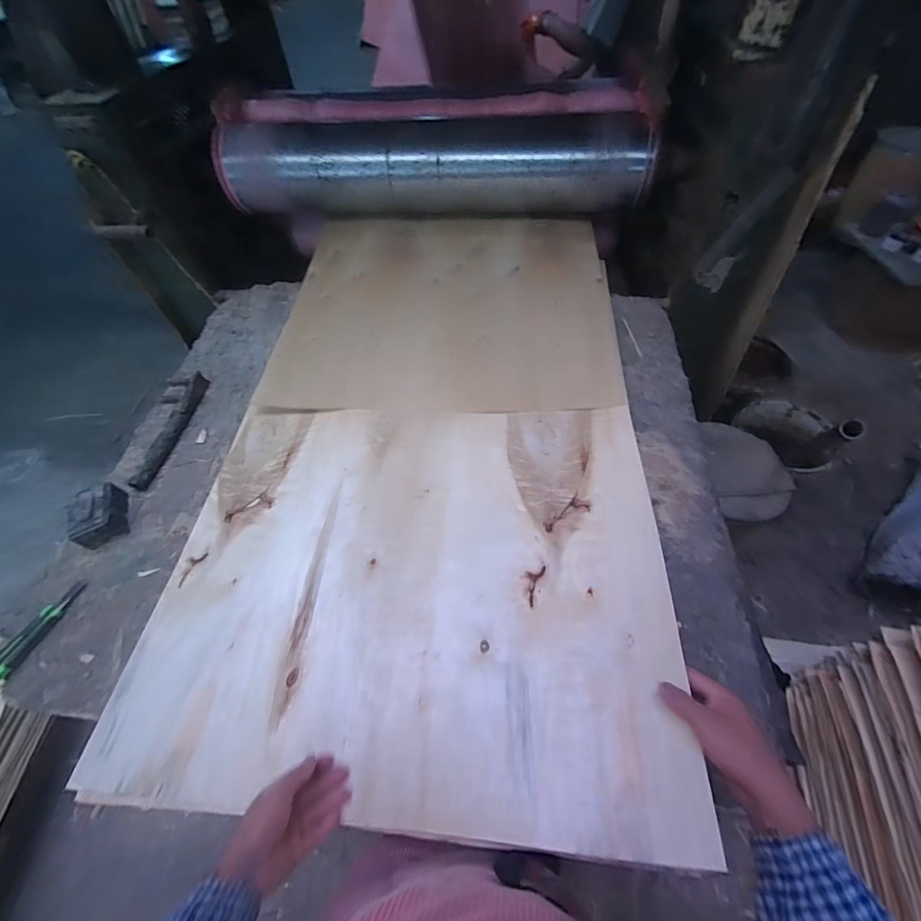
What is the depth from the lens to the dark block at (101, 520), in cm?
81.2
